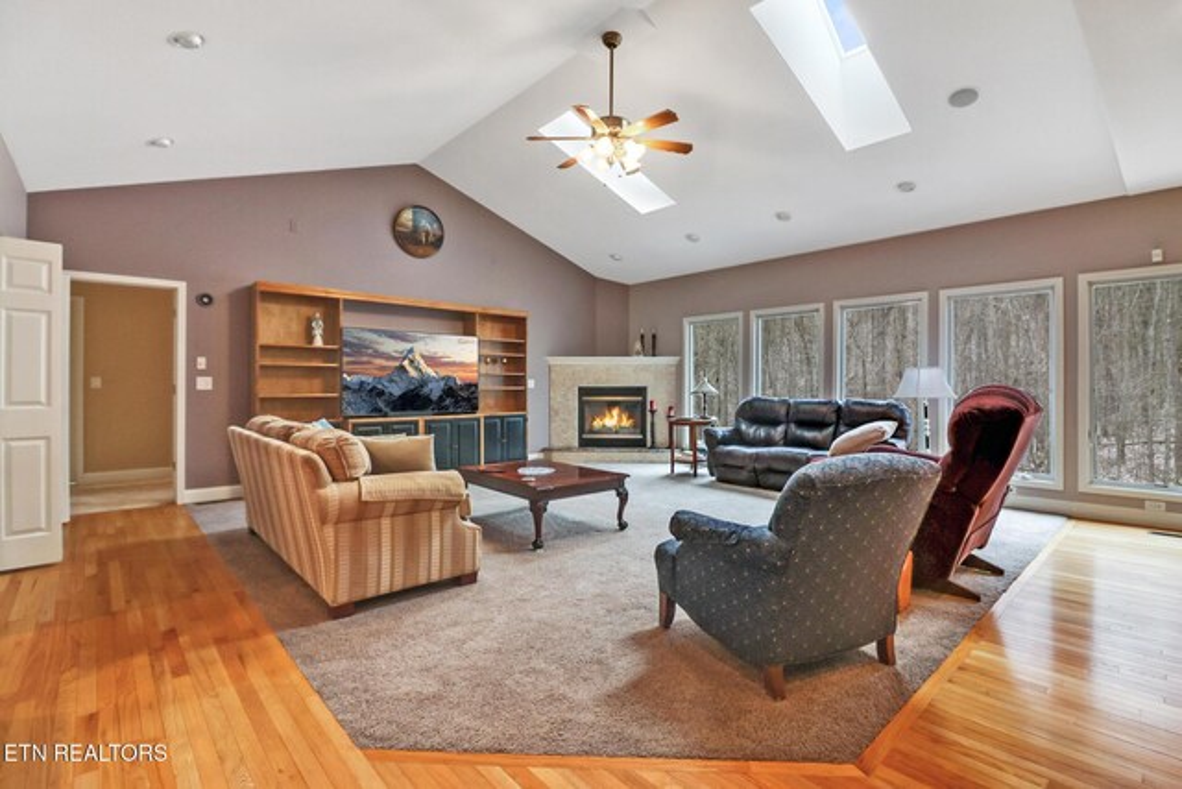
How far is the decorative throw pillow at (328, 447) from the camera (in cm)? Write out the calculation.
Edges: (306, 425), (364, 476)
Actual size ≈ 39.5 cm
Size in the image = √((364 - 306)² + (476 - 425)²) = 77 px
Focal length ≈ 560 px
Depth = focal length × actual size / size in the image = 560 × 39.5 / 77 = 287.3 cm
